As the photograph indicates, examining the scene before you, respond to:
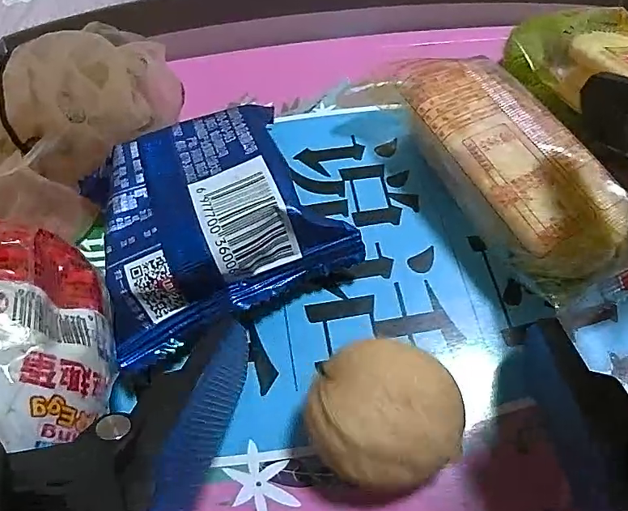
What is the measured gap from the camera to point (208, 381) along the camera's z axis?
101mm

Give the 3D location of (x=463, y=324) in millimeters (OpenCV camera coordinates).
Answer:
(40, 19, 130)

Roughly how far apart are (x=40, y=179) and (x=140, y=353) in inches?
2.28

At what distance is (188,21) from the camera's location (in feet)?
0.62

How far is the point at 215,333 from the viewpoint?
11.2 cm

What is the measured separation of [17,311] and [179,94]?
99mm

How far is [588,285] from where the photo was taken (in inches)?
4.60

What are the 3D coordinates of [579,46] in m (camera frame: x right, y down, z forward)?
(0.083, -0.066, 0.133)

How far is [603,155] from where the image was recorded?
146 millimetres

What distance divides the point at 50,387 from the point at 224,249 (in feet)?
0.17

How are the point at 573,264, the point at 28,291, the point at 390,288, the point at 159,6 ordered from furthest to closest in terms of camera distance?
1. the point at 159,6
2. the point at 390,288
3. the point at 573,264
4. the point at 28,291

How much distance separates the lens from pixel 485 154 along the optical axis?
130mm

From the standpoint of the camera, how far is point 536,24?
171 mm

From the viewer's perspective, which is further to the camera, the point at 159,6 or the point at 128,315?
the point at 159,6

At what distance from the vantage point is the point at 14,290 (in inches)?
3.59

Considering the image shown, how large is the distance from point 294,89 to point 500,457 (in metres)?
0.14

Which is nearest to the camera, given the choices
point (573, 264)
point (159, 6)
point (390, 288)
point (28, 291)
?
point (28, 291)

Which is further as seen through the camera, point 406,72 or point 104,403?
point 406,72

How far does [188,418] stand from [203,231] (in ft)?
0.16

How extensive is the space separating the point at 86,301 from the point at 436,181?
110mm

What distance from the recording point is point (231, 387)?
4.43 inches

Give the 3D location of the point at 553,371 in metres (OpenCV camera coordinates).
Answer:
(0.046, 0.024, 0.089)

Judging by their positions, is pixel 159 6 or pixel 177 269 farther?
pixel 159 6
